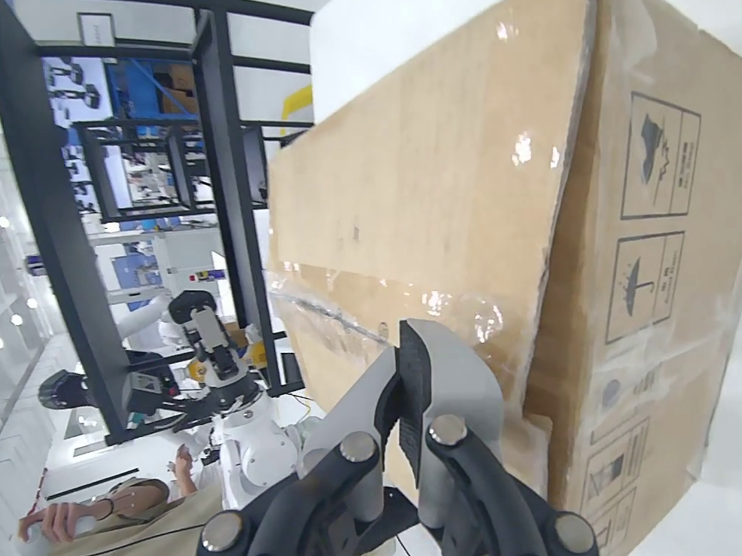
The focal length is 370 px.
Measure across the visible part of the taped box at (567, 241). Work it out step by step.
Actual size ≈ 25.6 cm
Opposite edges: (339, 110), (732, 336)
Size in pixels = √((732 − 339)² + (336 − 110)²) = 453 px
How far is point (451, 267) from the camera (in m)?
0.144
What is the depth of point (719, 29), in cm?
17.2
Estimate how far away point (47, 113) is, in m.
0.638
